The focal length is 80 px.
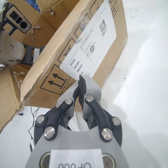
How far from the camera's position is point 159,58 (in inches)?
6.21

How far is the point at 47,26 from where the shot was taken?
0.305m

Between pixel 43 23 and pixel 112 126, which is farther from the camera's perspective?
pixel 43 23

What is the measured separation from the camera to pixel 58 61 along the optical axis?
0.090 meters

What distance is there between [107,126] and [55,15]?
0.344 meters

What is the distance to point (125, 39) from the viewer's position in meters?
0.192

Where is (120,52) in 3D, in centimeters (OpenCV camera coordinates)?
(9.5, -8.3, 19.8)

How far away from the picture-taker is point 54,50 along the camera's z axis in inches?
3.25

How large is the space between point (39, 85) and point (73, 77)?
0.048 metres

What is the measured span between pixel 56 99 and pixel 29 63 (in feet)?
0.372

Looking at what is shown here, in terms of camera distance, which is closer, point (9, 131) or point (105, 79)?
point (105, 79)

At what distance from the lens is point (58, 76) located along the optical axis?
0.099m

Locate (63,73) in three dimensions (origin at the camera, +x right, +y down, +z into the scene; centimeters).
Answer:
(-2.8, -1.4, 10.2)

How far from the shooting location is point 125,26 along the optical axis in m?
0.165

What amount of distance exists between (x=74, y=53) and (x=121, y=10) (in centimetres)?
13.5

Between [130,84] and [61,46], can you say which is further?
[130,84]

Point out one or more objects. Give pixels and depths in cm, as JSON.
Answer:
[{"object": "white label", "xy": [90, 46], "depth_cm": 11.6}]

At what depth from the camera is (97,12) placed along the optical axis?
0.324 feet
